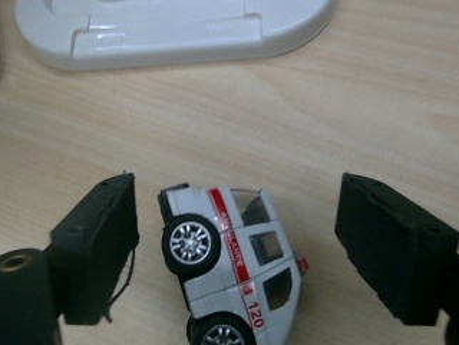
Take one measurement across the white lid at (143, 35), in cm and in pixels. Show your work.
True span ≈ 14.8 cm
Opposite edges: (23, 35), (314, 35)
Apparent span = 314 - 23 = 291 px
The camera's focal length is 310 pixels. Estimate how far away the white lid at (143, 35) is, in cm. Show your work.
Distance = focal length × true span / apparent span = 310 × 14.8 / 291 = 15.8 cm
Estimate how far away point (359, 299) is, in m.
0.12
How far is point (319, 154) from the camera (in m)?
0.14
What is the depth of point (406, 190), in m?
0.13
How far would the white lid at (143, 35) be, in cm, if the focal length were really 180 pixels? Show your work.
Distance = focal length × true span / apparent span = 180 × 14.8 / 291 = 9.2 cm
